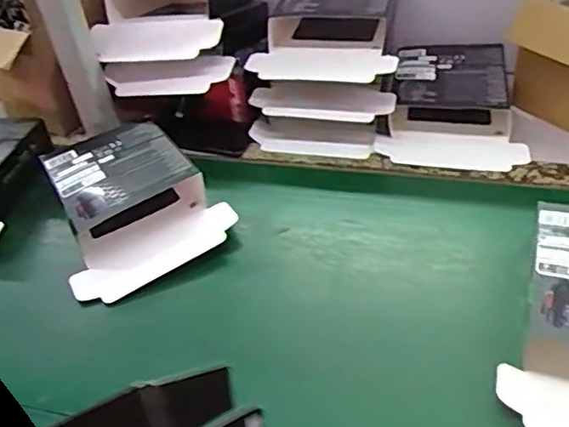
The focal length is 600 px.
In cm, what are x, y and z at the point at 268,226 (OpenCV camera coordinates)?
(-2.0, 1.6, 72.7)

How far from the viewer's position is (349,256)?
690mm

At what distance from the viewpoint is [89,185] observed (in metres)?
0.720

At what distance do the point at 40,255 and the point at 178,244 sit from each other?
172 millimetres

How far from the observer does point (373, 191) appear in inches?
30.56

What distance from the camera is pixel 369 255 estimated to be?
69.2cm

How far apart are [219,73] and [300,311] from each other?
1.120 ft

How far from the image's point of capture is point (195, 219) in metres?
0.728

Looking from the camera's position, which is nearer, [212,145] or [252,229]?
[252,229]

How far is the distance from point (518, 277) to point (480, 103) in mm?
292

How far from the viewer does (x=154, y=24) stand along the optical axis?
0.812m

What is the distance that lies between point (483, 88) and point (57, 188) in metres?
0.583

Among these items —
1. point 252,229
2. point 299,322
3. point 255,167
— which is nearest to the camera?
point 299,322

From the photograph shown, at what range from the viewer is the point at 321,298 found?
65.8 cm

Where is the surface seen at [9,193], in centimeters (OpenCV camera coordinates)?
(-34.7, -2.5, 75.7)

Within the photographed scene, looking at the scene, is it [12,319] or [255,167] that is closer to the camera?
[12,319]

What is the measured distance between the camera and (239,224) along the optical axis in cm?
72.1

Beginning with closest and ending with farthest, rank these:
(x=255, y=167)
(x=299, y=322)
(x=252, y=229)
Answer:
(x=299, y=322) → (x=252, y=229) → (x=255, y=167)

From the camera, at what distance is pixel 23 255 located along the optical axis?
724mm

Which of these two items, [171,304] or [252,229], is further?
[252,229]

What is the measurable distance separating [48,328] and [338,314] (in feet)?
1.032

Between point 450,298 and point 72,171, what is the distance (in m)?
0.473

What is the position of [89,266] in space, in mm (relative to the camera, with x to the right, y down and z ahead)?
(-226, 62, 695)
